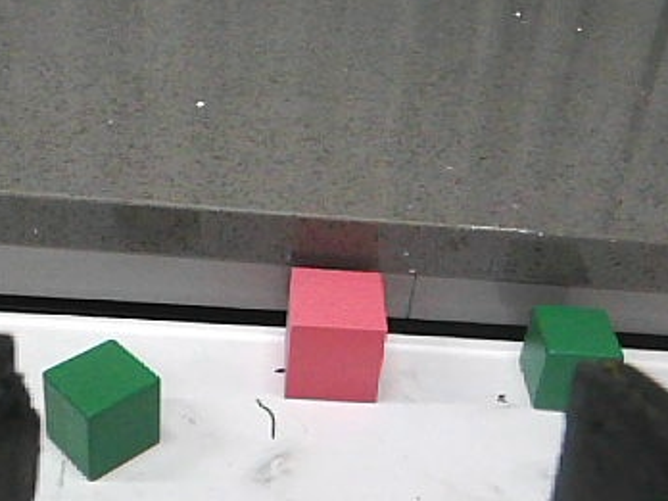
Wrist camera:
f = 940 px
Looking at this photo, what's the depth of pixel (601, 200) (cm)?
Seen from the camera, pixel (601, 200) lies at a depth of 66.4 centimetres.
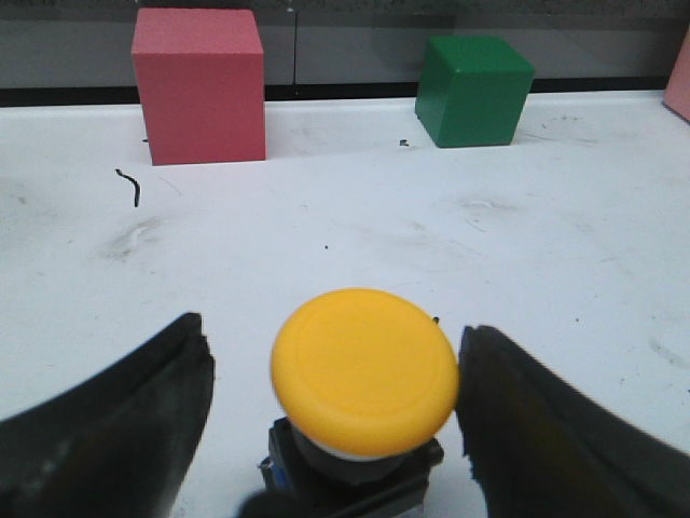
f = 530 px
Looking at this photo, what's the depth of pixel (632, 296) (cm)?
Seen from the camera, pixel (632, 296) lies at a depth of 23.5 centimetres.
